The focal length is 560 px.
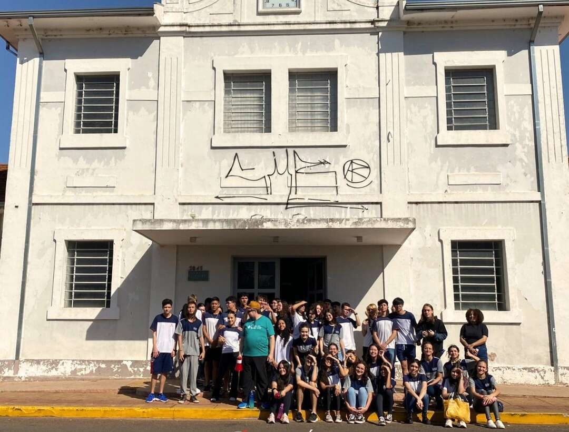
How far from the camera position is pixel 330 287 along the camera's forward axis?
428 inches

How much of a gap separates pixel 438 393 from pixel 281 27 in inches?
305

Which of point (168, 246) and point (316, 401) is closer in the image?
point (316, 401)

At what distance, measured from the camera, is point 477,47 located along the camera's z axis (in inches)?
449

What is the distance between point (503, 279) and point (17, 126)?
1032 centimetres

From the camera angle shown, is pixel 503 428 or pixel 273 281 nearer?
pixel 503 428

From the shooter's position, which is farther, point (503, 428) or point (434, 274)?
point (434, 274)

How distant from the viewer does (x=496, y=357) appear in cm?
1037

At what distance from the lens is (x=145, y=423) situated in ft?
25.2

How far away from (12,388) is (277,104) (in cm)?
734

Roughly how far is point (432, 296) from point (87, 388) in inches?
257

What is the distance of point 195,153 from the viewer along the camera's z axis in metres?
11.3

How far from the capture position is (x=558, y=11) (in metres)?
11.0

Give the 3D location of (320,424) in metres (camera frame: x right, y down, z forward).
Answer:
(0.49, 2.89, 7.68)

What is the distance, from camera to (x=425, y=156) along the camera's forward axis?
11.1m

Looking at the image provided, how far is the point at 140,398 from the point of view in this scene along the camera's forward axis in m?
8.99

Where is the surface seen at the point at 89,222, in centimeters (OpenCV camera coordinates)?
(-393, 12, 1123)

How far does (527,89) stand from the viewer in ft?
36.5

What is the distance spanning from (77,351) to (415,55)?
900 cm

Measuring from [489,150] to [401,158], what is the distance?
1.75 m

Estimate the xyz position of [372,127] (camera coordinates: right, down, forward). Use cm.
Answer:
(178, -178, 1120)
